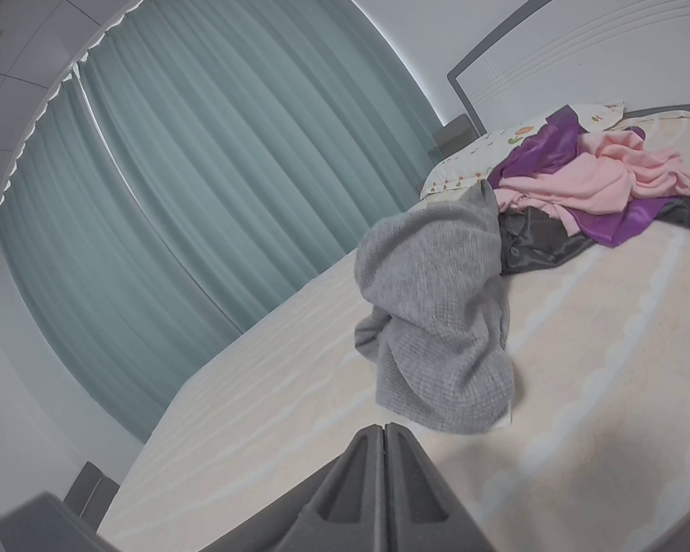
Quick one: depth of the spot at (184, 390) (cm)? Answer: The camera is 96.1 cm from the spot at (184, 390).
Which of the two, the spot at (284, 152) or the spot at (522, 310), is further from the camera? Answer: The spot at (284, 152) is more distant.
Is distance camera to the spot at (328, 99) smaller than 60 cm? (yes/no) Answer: No
